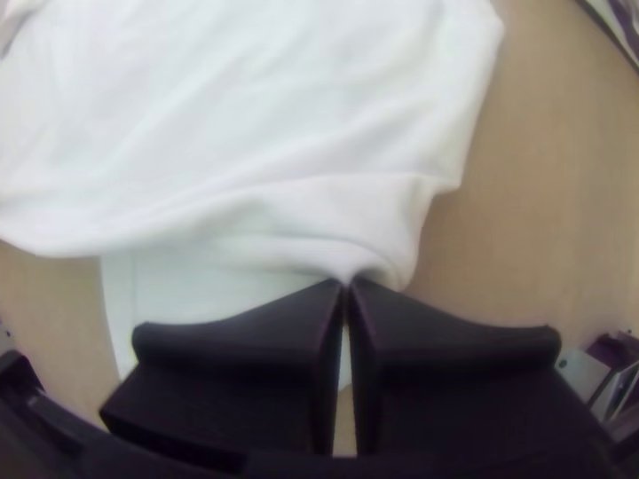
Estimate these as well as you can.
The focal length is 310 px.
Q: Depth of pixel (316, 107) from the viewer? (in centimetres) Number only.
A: 16.5
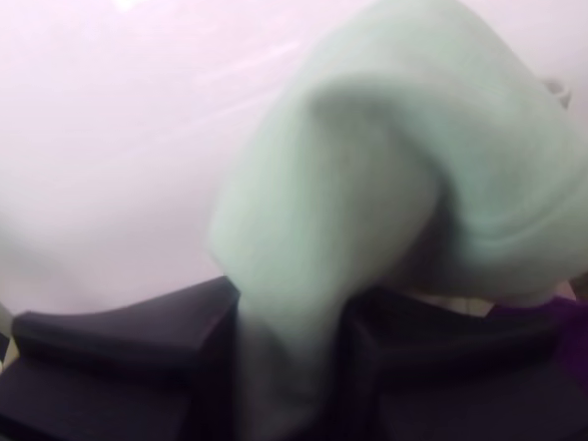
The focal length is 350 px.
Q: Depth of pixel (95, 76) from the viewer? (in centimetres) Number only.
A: 40.5
